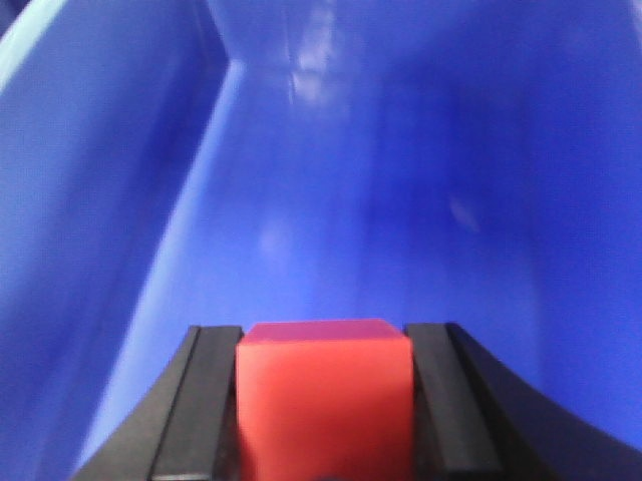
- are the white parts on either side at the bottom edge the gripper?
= The parts on either side at the bottom edge are black, not white, and they look like the gripper.
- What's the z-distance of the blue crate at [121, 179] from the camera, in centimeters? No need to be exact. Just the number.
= 37
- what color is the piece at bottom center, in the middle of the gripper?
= Bright red
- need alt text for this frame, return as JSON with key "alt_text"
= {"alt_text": "Wrist camera view of smooth blue surfaces, with a red piece between black gripper parts at the bottom edge"}
